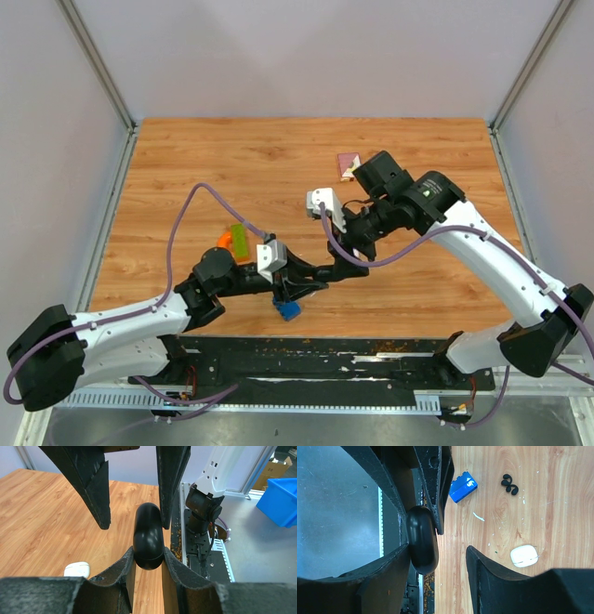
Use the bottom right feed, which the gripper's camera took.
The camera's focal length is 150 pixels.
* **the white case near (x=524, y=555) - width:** 5.5cm.
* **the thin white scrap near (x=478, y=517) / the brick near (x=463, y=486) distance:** 8.3cm.
